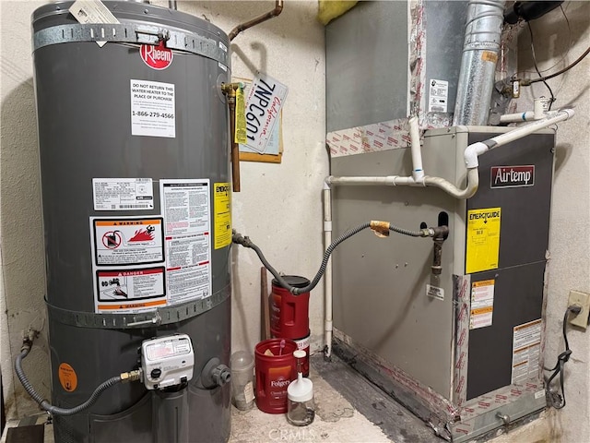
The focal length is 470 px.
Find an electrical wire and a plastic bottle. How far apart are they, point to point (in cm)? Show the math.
Electrical wire: at (560, 366), depth ≈ 155.6 cm
Plastic bottle: at (300, 396), depth ≈ 144.6 cm
Offset in the image plane ≈ 87.2 cm
Depth offset = 155.6 - 144.6 = 11.0 cm
Total distance = √(offset in the image plane² + depth offset²) = √(87.2² + 11.0²) = 87.9 cm
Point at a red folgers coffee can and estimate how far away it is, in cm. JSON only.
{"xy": [274, 374], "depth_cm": 150.9}
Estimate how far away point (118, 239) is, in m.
1.105
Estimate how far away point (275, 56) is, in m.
1.730
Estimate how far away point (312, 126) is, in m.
1.842
